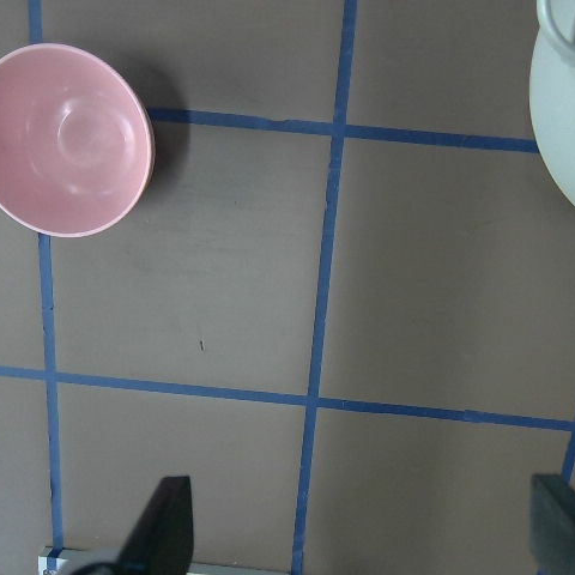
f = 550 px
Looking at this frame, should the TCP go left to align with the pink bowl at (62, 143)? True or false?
True

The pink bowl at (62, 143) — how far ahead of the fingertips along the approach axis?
Something like 29.2cm.

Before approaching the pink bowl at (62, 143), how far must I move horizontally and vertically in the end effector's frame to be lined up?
Move the gripper 21.1cm to the left and 14.3cm up.

